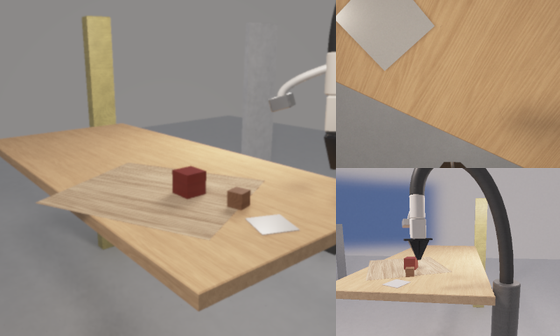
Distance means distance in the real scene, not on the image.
- distance from the spot at column 338, row 29 to the spot at column 358, row 53: 0.031m.
- distance from the spot at column 428, row 81 to the tile at pixel column 384, row 27: 0.072m.
- distance from the spot at column 441, row 163 to the spot at column 440, row 62: 1.125m.
- distance from the spot at column 506, row 11 to the spot at column 473, row 33: 0.037m.
- the spot at column 441, row 163 behind the tile at pixel column 384, row 27 (depth): 1.014m.
- the spot at column 428, row 81 z distance from camera: 0.211m.
- camera-to-spot at column 440, row 62 distance: 0.205m.
